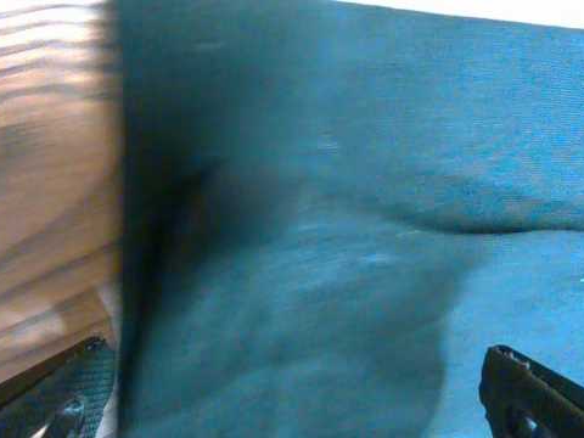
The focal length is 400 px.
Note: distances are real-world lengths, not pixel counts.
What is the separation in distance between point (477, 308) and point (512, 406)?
0.047 meters

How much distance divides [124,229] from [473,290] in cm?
10.4

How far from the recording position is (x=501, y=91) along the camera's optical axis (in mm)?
112

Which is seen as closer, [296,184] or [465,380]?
[296,184]

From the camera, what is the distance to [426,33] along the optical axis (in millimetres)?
103

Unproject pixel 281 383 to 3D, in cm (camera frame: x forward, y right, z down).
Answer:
(11.4, -0.3, 4.8)

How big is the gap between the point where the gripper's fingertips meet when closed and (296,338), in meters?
0.017

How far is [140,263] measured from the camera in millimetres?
97

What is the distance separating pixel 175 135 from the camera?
0.093 metres

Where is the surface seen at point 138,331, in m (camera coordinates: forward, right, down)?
(0.100, -0.039, 0.029)

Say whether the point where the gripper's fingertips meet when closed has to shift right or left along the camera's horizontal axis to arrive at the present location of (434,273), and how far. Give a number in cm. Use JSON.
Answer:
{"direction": "right", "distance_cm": 4.3}

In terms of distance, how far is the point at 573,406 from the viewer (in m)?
0.065

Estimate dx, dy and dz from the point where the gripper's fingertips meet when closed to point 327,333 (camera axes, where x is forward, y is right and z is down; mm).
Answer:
(19, 10, -1)

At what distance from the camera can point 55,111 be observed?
3.39 inches

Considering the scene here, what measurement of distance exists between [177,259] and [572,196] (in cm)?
12.5

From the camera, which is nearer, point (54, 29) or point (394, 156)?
point (54, 29)

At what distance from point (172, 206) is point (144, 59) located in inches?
1.33

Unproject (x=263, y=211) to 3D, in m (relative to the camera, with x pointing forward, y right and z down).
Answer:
(0.102, -0.007, -0.002)

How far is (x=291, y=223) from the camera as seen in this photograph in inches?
4.12

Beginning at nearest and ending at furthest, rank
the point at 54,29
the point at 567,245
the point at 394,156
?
the point at 54,29
the point at 394,156
the point at 567,245

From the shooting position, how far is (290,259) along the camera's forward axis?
0.107 meters

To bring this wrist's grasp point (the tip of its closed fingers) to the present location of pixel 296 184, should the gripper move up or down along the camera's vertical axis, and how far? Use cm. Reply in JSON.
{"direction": "up", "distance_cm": 4.3}

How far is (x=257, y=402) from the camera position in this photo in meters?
0.113

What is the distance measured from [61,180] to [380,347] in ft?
0.317

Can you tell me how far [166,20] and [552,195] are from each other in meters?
0.123

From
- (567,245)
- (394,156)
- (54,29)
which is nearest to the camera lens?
(54,29)

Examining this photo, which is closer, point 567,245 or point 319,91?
point 319,91
